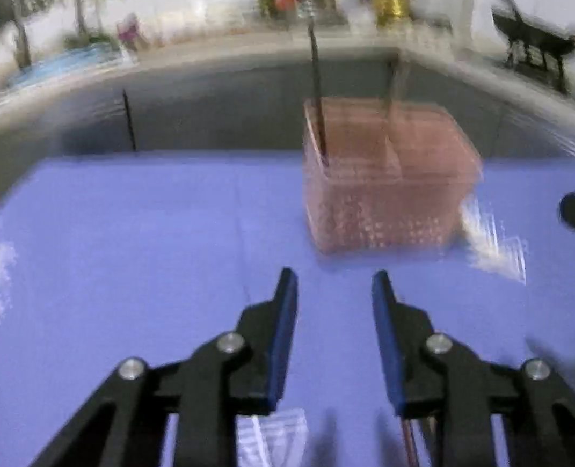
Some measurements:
Could you check which is nearer to the camera, the counter at [221, 48] or the paler handle at [395, 90]? Return JSON.
=> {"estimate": "counter"}
The surface at [355, 405] and the pink basket at [390, 182]: how much farther off is the second one? [inches] A rough figure will do. Return JSON.
=> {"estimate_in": 2}
The blue mat at [114, 252] — depth? [inches] A rough figure will do. Return JSON.
=> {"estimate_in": 12}
Taking depth into account, what's the distance between the surface at [128, 321] and the counter at [221, 48]? [inches] A rough figure will do. Return JSON.
=> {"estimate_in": 23}
Which sits in front relative to the camera, the surface at [163, 257] or the surface at [128, 321]? Return JSON.
=> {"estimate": "surface at [128, 321]"}
Tell me the distance between the camera and the thin dark stick at [318, 101]. [inches] A rough figure will do. Return JSON.
=> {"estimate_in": 12}
What's the depth to the surface at [321, 466]? [inches] A rough figure will do. Return JSON.
=> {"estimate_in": 7}
